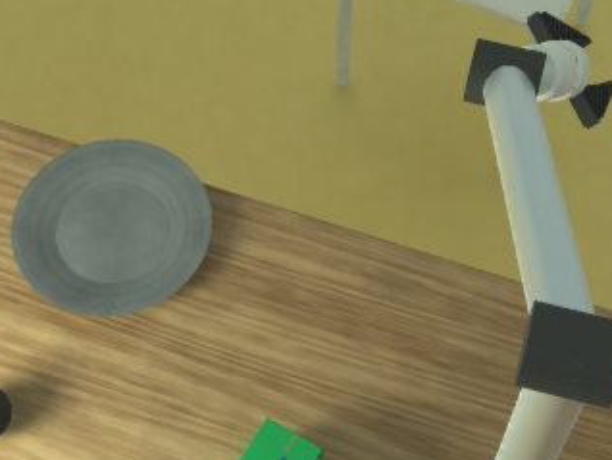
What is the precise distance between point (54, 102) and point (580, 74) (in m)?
1.723

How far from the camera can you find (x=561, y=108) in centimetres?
279.3

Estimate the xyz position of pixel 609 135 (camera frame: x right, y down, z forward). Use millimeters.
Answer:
(619, -192, 2763)

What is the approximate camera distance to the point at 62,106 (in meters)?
2.800

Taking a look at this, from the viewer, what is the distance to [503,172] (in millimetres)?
1041

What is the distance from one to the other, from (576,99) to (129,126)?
1603 mm

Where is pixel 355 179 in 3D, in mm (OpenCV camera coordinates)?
(98, -100, 2717)

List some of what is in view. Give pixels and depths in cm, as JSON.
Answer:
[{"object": "plate", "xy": [110, 228], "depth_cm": 171.0}]

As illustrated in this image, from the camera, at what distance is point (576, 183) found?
8.895 feet

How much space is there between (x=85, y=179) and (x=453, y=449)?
1.877 feet

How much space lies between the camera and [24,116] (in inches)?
109.81

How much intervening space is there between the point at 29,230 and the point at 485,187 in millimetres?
1232

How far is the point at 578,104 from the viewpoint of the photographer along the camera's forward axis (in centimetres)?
130.1

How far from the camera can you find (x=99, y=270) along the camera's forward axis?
5.523 feet

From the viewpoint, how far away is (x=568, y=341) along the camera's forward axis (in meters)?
0.851
